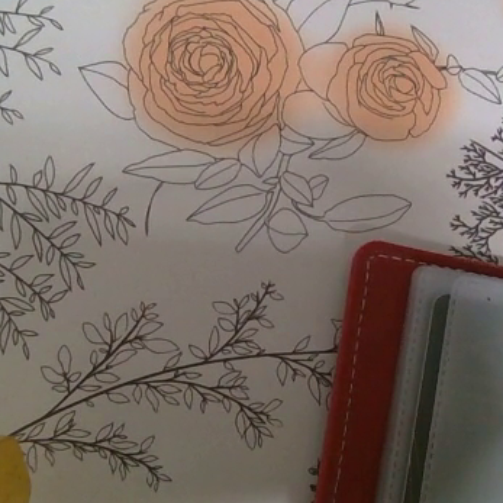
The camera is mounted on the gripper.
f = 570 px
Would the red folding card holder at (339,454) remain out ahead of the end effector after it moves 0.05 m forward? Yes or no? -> No
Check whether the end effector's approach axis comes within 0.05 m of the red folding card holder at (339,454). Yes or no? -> Yes
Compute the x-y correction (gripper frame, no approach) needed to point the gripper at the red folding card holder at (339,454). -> Right 0.008 m; down 0.022 m
